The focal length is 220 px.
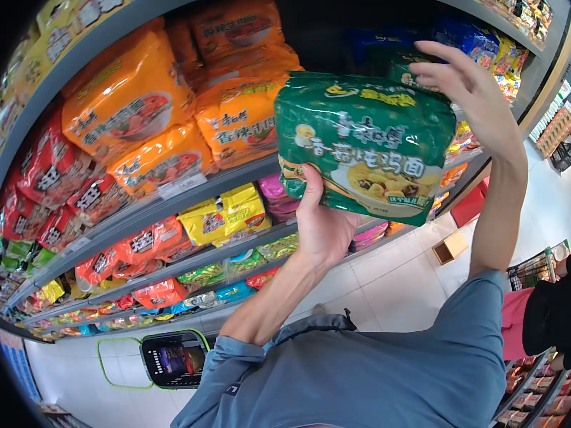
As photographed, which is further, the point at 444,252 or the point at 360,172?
the point at 444,252

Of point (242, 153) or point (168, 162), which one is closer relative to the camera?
point (168, 162)

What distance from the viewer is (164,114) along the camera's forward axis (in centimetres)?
26.4

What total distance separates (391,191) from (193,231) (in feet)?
1.36

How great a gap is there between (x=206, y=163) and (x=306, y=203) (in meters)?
0.23

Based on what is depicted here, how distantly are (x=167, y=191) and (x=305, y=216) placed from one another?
0.966ft

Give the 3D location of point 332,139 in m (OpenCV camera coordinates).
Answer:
(0.045, -0.074, 0.204)

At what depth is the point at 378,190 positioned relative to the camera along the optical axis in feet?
0.72

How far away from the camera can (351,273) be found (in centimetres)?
147.4

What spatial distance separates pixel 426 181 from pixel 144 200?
18.81 inches

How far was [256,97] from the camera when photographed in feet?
1.02

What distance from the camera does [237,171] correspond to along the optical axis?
41.7 cm

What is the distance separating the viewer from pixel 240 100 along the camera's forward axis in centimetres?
30.9

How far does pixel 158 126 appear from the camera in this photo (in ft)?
0.92

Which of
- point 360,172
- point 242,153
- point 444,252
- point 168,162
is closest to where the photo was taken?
point 360,172

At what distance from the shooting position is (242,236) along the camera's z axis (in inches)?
25.63

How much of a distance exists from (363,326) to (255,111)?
1517 millimetres

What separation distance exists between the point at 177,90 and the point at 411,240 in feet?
5.74

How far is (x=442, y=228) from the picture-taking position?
1.54 meters

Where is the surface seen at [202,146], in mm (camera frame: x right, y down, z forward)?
(-146, -114, 346)

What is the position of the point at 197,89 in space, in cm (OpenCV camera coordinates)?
(-17.1, -22.9, 33.7)

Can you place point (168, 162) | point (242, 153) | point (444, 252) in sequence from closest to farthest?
1. point (168, 162)
2. point (242, 153)
3. point (444, 252)
